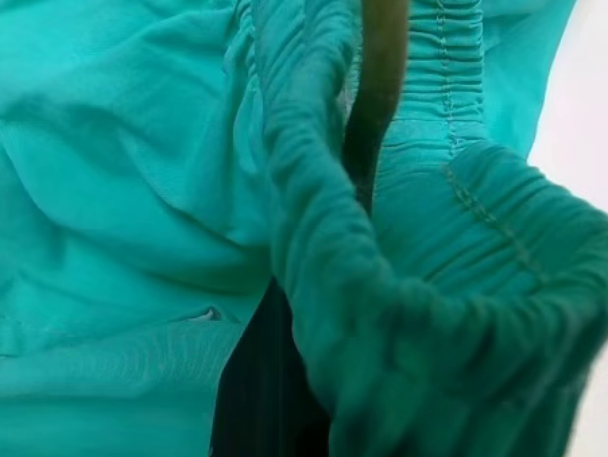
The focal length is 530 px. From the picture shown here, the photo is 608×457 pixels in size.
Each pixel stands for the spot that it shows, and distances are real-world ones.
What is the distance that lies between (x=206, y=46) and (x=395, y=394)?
72 millimetres

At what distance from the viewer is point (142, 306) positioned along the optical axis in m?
0.112

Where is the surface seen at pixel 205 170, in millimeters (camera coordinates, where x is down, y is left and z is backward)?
(-11, 18, -99)

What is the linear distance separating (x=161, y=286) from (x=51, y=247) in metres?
0.026

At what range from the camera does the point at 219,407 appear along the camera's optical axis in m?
0.067

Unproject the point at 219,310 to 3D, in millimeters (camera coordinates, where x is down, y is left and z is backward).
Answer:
(17, 18, -111)

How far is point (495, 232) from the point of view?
75 millimetres

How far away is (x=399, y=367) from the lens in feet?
0.216

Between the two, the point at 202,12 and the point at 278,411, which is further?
the point at 202,12

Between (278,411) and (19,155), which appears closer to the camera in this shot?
(278,411)

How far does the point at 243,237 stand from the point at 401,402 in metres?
0.046

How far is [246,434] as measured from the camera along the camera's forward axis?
61 mm

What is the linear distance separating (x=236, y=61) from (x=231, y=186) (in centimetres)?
2.3

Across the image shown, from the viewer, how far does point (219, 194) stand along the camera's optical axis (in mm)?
99

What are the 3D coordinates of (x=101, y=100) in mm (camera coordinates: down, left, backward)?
(-24, 39, -99)

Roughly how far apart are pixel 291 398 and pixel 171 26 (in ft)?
0.240

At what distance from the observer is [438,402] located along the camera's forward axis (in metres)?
0.066

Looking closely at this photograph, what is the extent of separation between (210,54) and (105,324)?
0.060m

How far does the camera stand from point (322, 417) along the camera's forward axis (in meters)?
0.062

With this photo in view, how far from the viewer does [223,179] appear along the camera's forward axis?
3.88 inches
